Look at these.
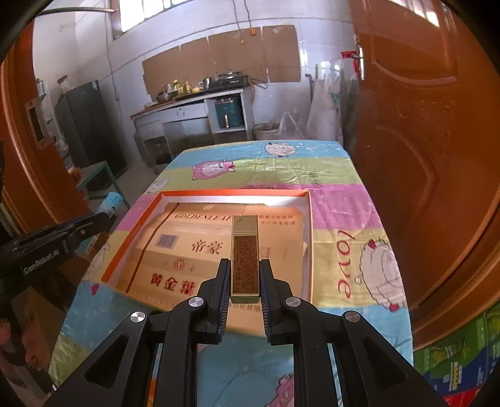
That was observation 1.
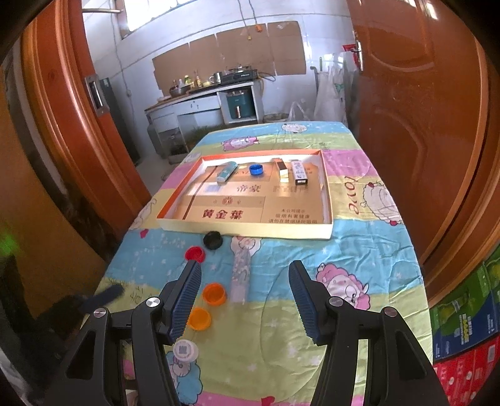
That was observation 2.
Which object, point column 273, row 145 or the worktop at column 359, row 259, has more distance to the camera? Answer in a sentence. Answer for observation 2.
From the camera's viewpoint, the farther of point column 273, row 145 and the worktop at column 359, row 259 is point column 273, row 145.
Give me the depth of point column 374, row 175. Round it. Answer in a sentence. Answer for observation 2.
Along the camera's viewing axis, point column 374, row 175 is 14 in out.
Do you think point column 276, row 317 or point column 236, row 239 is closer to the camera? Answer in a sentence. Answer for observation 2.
Between point column 276, row 317 and point column 236, row 239, the one closer to the camera is point column 276, row 317.
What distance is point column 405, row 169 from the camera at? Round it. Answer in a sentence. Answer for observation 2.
Seen from the camera, point column 405, row 169 lies at a depth of 21 in.
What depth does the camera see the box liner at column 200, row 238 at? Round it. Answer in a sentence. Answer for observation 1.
The box liner at column 200, row 238 lies at roughly 12 in from the camera.
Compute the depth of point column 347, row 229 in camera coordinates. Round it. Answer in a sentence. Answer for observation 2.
Relative to the camera, point column 347, row 229 sits at a depth of 11 in.
